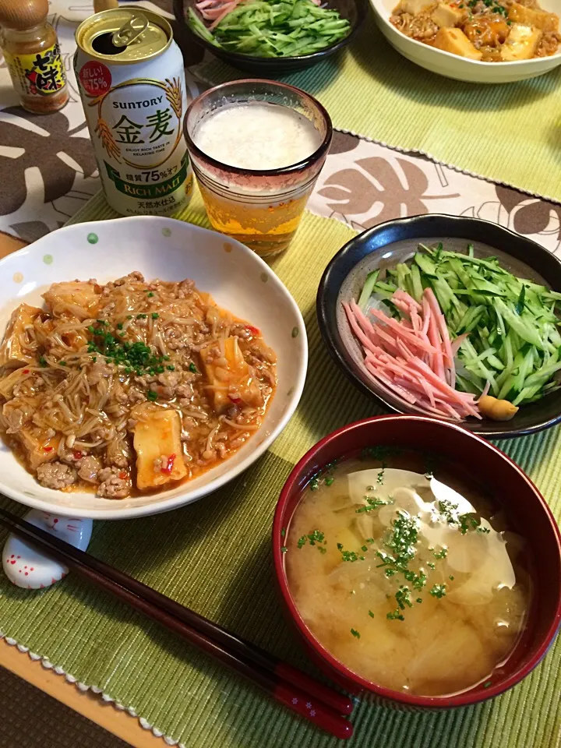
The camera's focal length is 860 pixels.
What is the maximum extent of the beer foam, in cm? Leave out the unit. 7.7
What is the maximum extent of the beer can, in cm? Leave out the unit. 11.7
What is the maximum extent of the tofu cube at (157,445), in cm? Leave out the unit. 4.1
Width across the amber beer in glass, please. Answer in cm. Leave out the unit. 7.5
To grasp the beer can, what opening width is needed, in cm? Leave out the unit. 5.7
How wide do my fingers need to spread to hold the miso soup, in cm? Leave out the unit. 9.9
